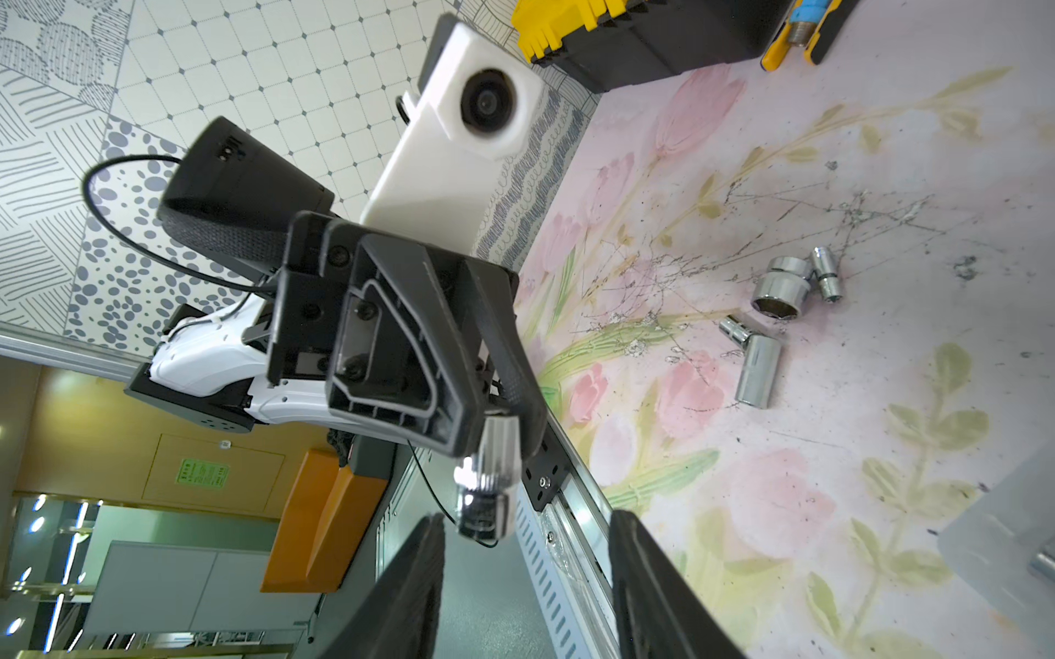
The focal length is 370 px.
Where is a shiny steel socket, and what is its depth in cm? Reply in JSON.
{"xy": [829, 284], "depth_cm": 24.3}
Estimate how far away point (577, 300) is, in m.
0.498
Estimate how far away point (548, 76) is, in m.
0.631
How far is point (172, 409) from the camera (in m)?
0.372
